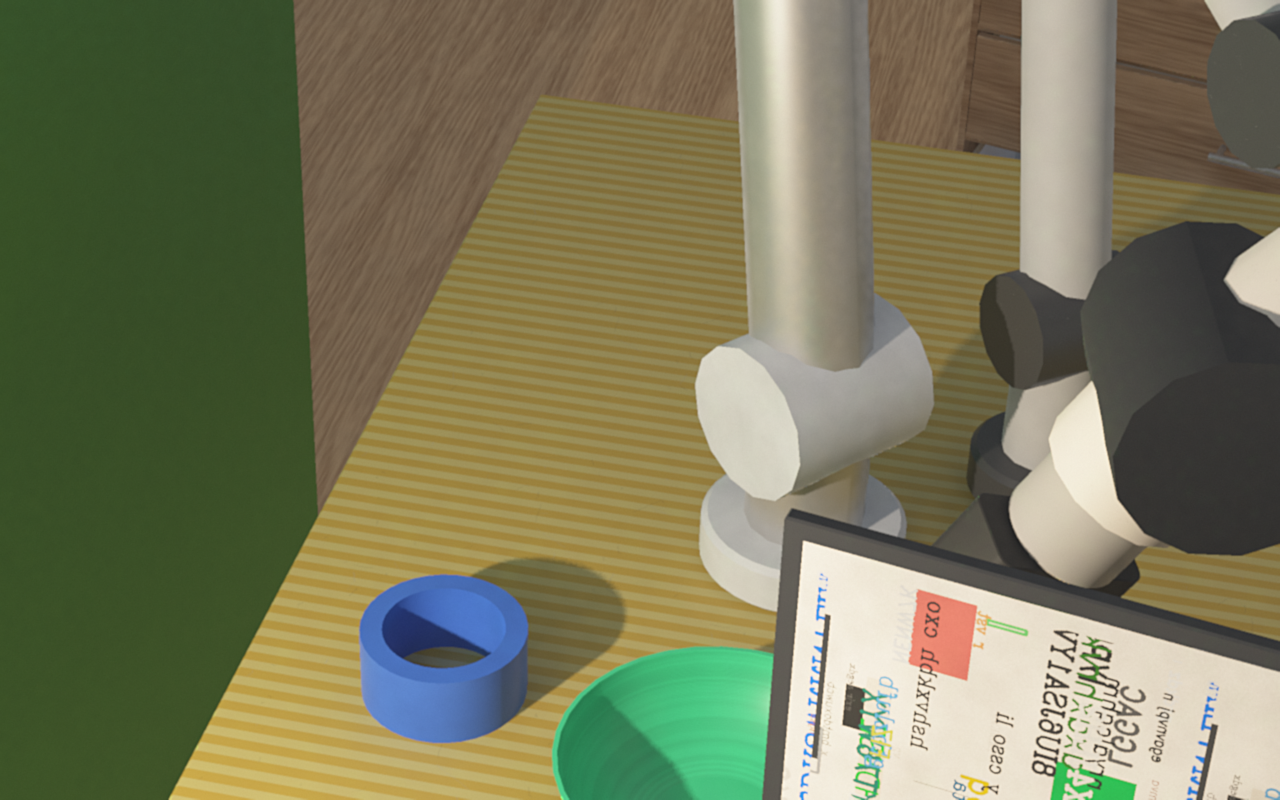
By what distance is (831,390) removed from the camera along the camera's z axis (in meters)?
1.647

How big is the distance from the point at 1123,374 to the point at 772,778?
0.234 metres

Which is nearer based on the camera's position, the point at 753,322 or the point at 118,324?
the point at 753,322

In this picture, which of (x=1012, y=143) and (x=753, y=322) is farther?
(x=1012, y=143)

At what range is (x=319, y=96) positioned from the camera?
3726 mm

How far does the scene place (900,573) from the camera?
3.473 ft

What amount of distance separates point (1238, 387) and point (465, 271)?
1.000 m

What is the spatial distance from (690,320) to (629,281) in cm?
7.0

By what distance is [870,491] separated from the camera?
5.834 feet

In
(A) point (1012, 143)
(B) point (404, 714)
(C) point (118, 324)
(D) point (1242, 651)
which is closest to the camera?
(D) point (1242, 651)

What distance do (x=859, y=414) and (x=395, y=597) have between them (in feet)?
1.019

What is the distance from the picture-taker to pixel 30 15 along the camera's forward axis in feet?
5.752

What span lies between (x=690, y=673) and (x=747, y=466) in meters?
0.151

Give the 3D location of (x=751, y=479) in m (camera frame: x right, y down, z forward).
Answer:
(0.071, 0.051, 1.690)

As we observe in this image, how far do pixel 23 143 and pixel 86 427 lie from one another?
27.2cm

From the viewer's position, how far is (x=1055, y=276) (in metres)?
1.723

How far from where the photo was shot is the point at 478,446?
1.865 metres

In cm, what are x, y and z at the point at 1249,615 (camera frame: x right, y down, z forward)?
(39.9, 14.1, 174.0)

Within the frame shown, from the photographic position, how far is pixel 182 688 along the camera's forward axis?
89.94 inches

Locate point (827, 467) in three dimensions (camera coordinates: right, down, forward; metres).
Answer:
(0.118, 0.042, 1.666)

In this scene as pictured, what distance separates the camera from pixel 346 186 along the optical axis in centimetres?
352.8

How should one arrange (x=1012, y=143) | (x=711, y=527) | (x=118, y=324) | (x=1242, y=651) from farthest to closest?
(x=1012, y=143), (x=118, y=324), (x=711, y=527), (x=1242, y=651)
